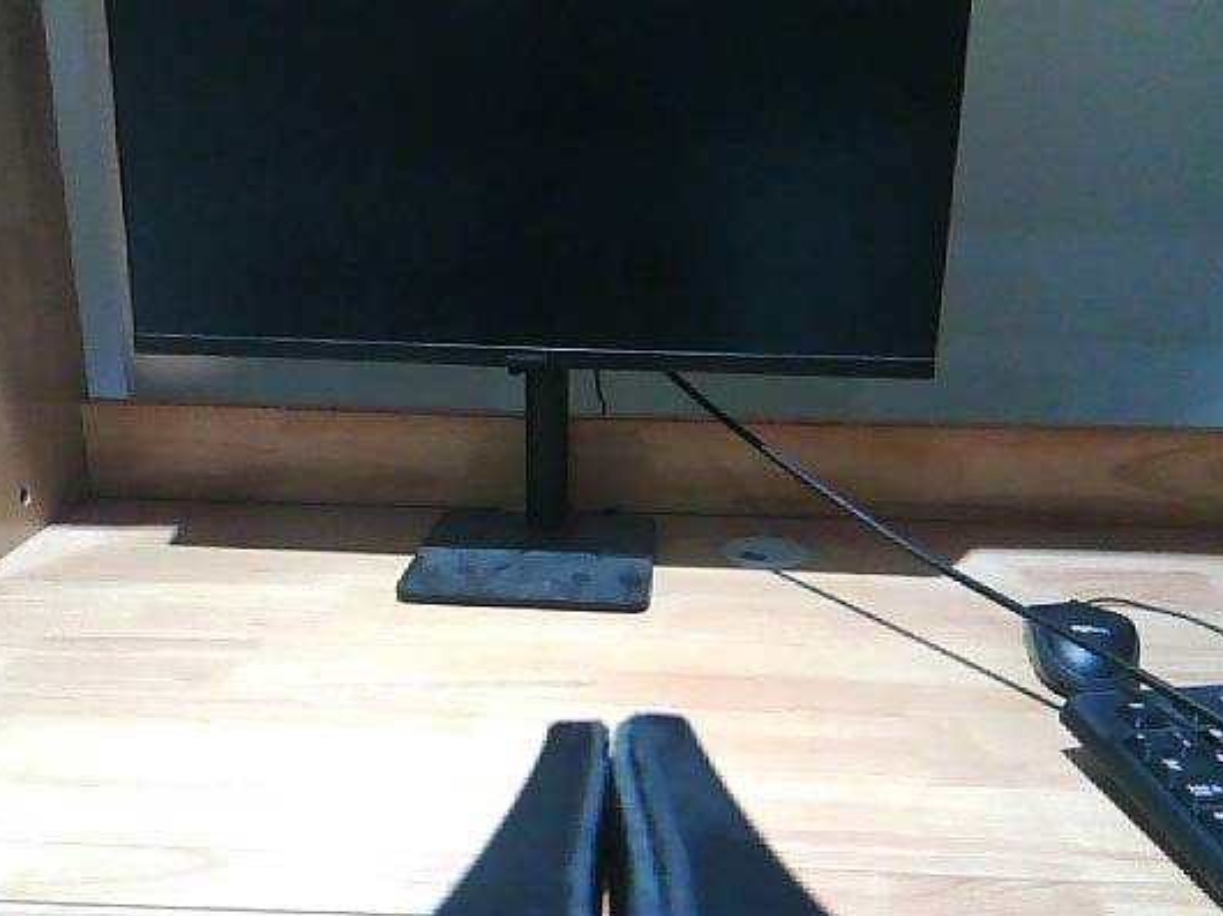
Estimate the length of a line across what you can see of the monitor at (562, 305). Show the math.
True size ≈ 53.2 cm
Endpoints: (132, 305), (940, 305)
Size in the image = 940 − 132 = 808 px
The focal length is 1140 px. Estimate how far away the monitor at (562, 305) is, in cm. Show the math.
Depth = focal length × true size / size in the image = 1140 × 53.2 / 808 = 75.1 cm
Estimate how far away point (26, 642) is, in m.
0.700
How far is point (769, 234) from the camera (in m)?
0.735
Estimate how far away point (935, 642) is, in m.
0.732
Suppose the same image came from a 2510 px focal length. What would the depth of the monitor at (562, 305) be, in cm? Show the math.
Depth = focal length × true size / size in the image = 2510 × 53.2 / 808 = 165.3 cm
